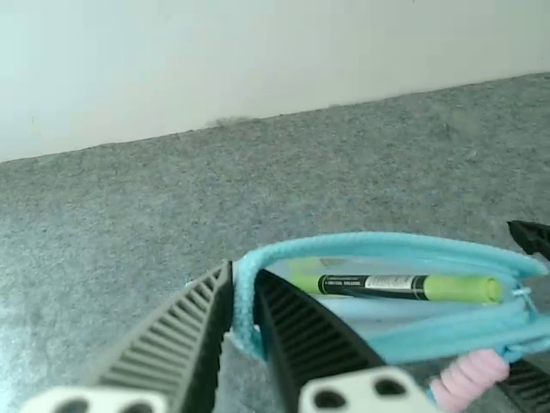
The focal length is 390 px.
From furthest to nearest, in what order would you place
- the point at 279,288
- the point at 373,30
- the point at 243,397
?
the point at 373,30, the point at 243,397, the point at 279,288

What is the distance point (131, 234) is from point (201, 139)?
16.5cm

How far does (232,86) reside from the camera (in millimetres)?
482

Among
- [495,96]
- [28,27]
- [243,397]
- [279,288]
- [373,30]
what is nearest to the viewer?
[279,288]

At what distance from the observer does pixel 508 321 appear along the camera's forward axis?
0.14 meters

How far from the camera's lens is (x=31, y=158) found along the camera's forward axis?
0.50 m

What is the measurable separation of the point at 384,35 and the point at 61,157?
0.43 m

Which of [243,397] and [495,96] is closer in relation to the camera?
[243,397]

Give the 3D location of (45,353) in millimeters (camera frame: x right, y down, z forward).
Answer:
(-192, 122, 328)

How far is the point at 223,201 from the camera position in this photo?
0.44 m

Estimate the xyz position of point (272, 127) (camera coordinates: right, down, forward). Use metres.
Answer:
(-0.001, -0.108, 0.521)

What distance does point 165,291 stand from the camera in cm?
36.2

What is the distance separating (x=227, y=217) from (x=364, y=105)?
26.6 centimetres

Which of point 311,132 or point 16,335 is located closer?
point 16,335

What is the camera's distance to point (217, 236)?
40.3 cm

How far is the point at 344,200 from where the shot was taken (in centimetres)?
42.8

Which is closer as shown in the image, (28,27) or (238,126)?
(28,27)

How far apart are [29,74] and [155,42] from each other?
0.471ft

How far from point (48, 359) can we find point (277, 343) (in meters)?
0.31

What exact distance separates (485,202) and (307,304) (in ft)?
1.25

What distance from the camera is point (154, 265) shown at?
0.38 meters

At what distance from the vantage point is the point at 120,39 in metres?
0.42

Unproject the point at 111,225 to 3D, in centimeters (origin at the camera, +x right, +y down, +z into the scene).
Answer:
(-17.5, 1.9, 41.9)
